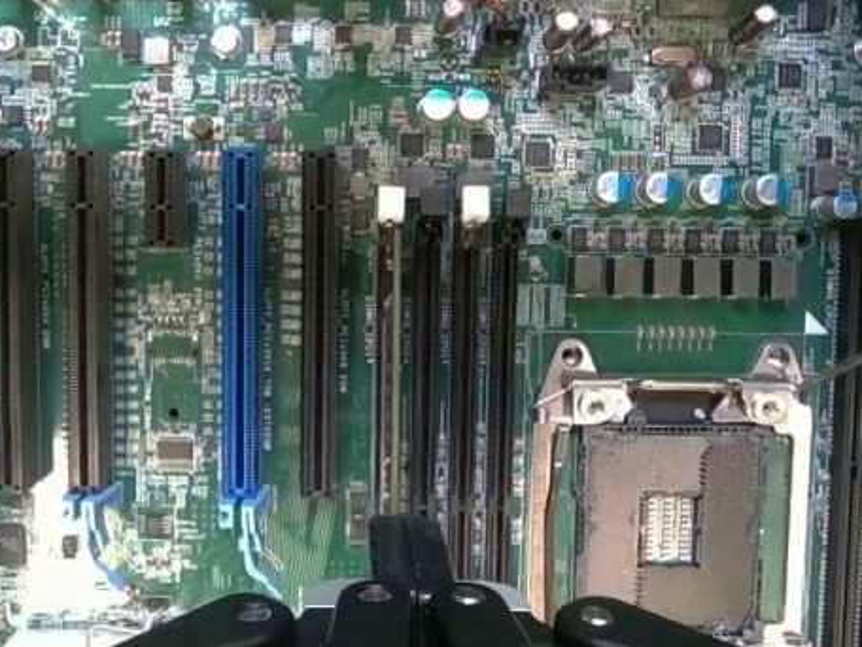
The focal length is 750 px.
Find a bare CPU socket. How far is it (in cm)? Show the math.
Position in the image: (666, 519)
Opposite edges: (581, 522), (756, 529)
Size in the image = √((756 - 581)² + (529 - 522)²) = 175 px
Actual size ≈ 4.8 cm
Distance = focal length · actual size / size in the image = 750 · 4.8 / 175 = 20.6 cm
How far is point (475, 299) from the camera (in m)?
0.20
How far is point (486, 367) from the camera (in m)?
0.20
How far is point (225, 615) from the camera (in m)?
0.10
